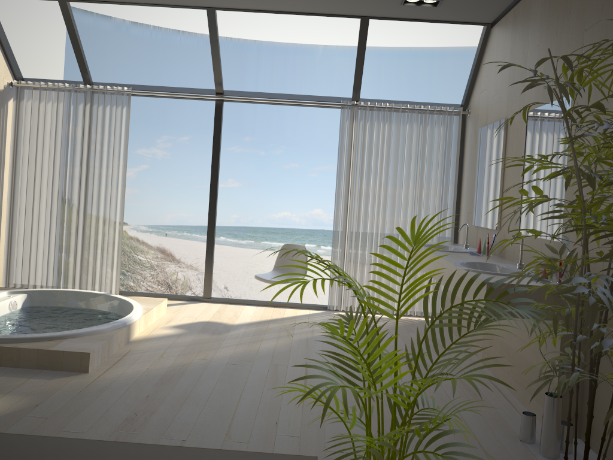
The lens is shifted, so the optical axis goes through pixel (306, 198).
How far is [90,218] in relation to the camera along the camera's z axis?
5.33 meters

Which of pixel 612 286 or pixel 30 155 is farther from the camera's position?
pixel 30 155

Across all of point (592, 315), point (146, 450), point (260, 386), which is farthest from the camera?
point (260, 386)

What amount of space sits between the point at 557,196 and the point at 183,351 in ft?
8.77

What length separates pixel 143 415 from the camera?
2.68 metres

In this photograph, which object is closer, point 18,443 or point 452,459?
point 452,459

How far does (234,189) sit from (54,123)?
1026 centimetres

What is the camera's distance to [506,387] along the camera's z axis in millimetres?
3423

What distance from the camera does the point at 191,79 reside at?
1519 centimetres

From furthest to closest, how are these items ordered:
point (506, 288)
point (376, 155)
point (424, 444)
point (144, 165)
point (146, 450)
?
1. point (144, 165)
2. point (376, 155)
3. point (506, 288)
4. point (424, 444)
5. point (146, 450)

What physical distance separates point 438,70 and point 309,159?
4.44 m

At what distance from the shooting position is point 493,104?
4.47 meters

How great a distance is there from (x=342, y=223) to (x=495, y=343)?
79.0 inches

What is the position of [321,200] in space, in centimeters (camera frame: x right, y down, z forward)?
(45, 8, 1560)

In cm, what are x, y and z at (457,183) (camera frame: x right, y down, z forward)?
(151, -15, 531)

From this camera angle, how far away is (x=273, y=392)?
3088 millimetres

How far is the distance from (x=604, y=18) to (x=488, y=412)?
7.30 feet

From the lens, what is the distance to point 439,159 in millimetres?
5197

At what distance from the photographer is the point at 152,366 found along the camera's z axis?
133 inches

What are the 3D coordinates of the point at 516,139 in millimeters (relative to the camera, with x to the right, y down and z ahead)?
(1543, -428, 3886)

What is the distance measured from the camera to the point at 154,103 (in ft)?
48.7

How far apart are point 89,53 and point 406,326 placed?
1223 cm

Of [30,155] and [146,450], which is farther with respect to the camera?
[30,155]
